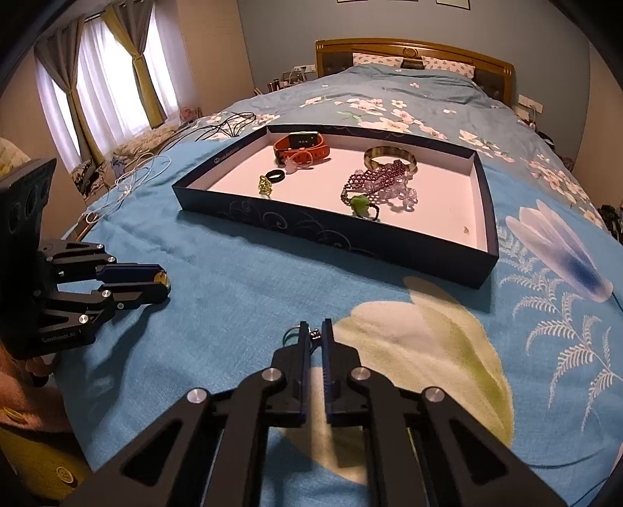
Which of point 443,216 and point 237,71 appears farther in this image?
point 237,71

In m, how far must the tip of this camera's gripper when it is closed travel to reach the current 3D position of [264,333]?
0.030

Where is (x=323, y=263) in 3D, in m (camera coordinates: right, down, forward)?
(0.007, -0.004, 0.162)

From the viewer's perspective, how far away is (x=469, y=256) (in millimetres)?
119

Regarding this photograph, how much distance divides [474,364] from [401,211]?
135 mm

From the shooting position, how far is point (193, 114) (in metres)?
1.900

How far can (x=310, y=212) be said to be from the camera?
15.5 centimetres

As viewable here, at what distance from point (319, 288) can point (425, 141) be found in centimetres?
22.7

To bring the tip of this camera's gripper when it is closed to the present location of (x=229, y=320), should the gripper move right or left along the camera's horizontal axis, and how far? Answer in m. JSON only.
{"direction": "left", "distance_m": 0.054}

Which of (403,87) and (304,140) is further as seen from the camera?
(403,87)

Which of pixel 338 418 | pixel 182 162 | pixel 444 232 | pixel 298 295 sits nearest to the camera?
pixel 338 418

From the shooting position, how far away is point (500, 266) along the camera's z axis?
14.1 centimetres

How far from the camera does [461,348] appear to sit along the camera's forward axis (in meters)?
0.110

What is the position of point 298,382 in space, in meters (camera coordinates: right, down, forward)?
(-0.005, 0.038, 0.075)

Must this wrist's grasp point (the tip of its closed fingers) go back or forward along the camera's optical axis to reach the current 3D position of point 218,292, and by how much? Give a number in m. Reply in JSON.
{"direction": "forward", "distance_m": 0.028}

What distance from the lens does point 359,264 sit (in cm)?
15.9

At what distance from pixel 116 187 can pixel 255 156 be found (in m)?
0.346

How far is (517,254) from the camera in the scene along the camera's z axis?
5.73 inches

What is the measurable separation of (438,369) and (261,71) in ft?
10.387

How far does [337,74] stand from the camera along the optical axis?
1.376m

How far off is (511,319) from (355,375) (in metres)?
0.123

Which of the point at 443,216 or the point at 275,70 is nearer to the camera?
the point at 443,216

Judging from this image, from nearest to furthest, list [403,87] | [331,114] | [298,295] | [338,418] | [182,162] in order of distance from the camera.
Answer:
1. [338,418]
2. [298,295]
3. [182,162]
4. [331,114]
5. [403,87]

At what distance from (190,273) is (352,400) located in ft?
0.516

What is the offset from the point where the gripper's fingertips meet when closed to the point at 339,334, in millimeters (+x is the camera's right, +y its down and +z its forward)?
(13, -1, 0)

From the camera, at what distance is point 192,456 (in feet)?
0.136

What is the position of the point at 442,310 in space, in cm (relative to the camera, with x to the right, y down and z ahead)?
(7.8, 2.4, 12.7)
